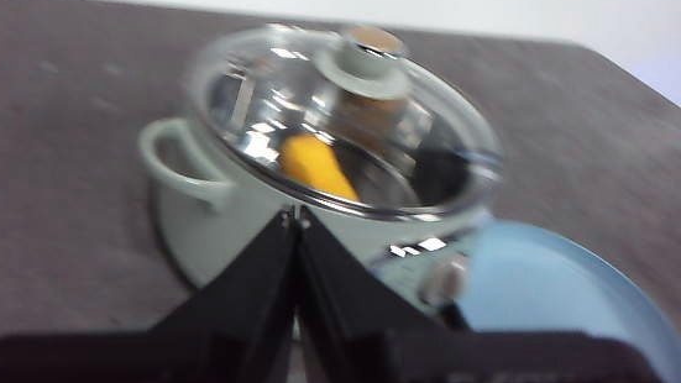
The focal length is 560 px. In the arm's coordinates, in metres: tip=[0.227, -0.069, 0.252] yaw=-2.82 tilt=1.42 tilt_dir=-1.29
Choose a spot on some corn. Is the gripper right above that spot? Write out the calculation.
Corn: pixel (317, 163)
Spot straight below the gripper: below the image
Error right in the image ≈ 0.054 m
Error up in the image ≈ 0.245 m
Image right, in the arm's axes = (cos(yaw), sin(yaw)) = (cos(-2.82), sin(-2.82)) = (-0.949, -0.316)
Image up, in the arm's axes = (-sin(yaw), cos(yaw)) = (0.316, -0.949)
Move = error right * image right + error up * image up = 0.054 * (-0.949, -0.316) + 0.245 * (0.316, -0.949) = (0.026, -0.250) m
Goal = tip + move = (0.227, -0.069) + (0.026, -0.250) = (0.253, -0.319) m
Distance to move = sqrt(0.026^2 + (-0.250)^2) = 0.251 m
Lined up (within 0.02 m)? 0.251 >= 0.02, so no
